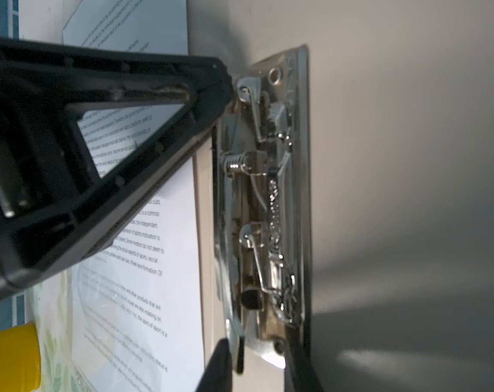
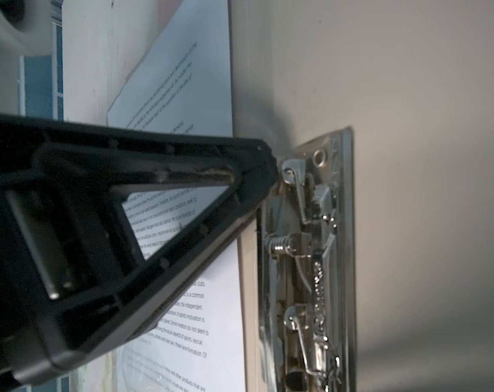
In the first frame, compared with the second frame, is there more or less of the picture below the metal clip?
More
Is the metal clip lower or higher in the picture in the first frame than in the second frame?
Higher
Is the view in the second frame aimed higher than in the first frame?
Yes
